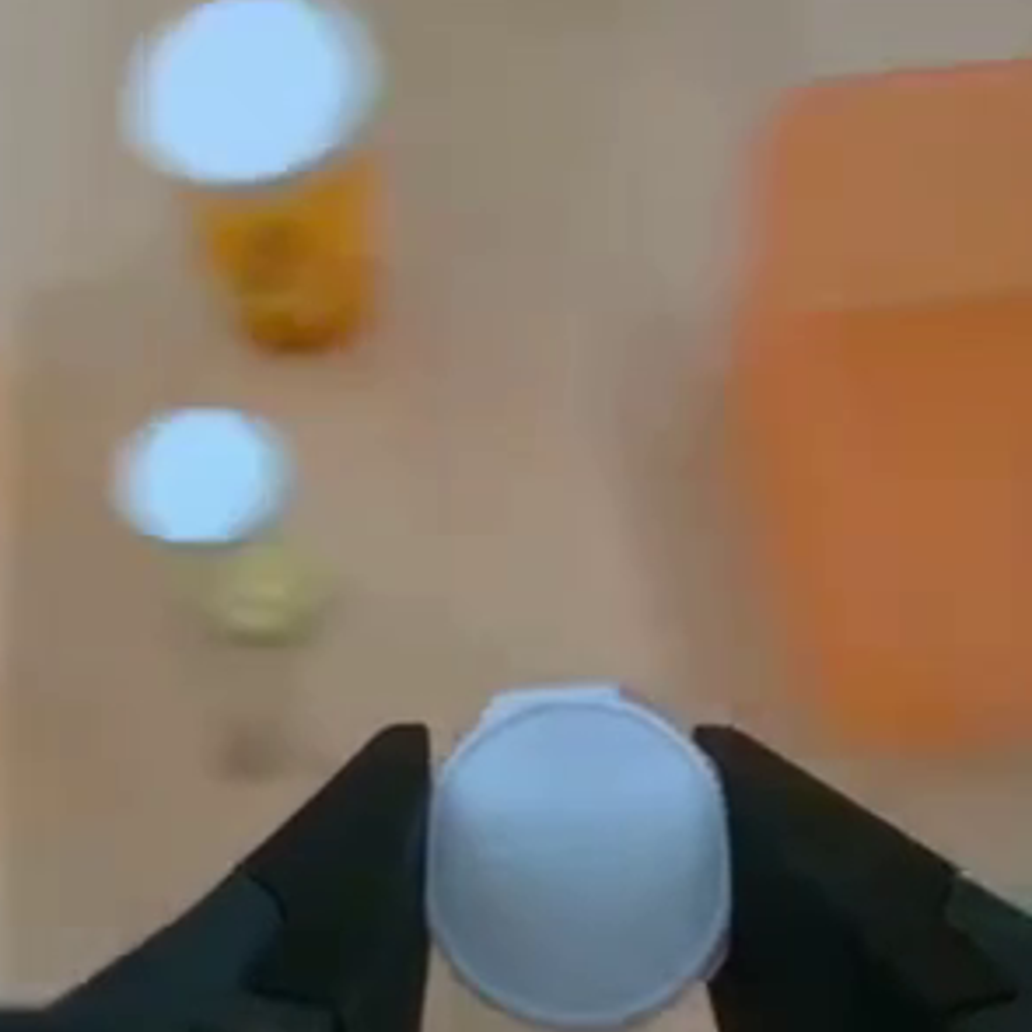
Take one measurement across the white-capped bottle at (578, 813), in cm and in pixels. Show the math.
Physical span ≈ 2.7 cm
Endpoints: (578, 687), (578, 1030)
Span in the image = 1030 − 687 = 343 px
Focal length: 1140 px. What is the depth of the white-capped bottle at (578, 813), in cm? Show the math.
Depth = focal length × physical span ÷ span in the image = 1140 × 2.7 ÷ 343 = 9.0 cm
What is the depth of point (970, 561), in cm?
25.5
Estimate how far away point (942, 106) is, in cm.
22.8
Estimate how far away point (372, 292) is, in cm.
27.8
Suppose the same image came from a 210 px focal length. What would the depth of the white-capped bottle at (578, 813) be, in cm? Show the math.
Depth = focal length × physical span ÷ span in the image = 210 × 2.7 ÷ 343 = 1.7 cm
